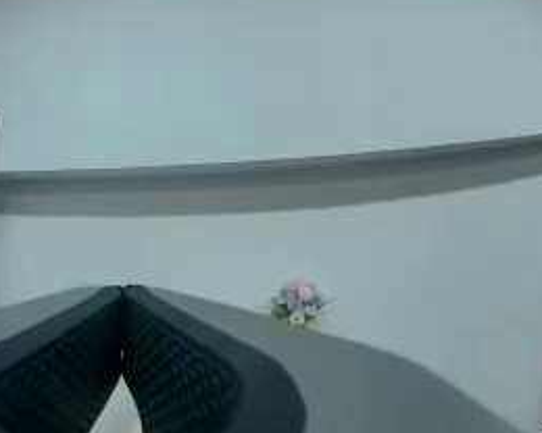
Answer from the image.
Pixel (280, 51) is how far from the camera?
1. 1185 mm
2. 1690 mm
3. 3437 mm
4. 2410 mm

1

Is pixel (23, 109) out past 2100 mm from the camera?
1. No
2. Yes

1

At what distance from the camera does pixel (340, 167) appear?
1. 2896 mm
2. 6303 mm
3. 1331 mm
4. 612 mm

3

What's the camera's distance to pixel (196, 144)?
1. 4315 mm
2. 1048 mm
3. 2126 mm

2

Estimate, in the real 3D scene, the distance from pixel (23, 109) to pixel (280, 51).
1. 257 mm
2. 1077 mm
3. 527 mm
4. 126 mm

2

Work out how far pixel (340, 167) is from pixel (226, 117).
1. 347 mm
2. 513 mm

2

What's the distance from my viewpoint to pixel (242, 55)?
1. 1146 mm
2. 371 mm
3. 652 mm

1

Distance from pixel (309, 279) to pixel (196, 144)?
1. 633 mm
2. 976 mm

1

